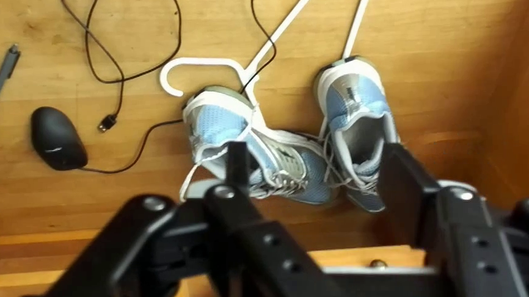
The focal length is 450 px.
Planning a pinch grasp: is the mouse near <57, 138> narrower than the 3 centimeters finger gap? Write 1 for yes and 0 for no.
0
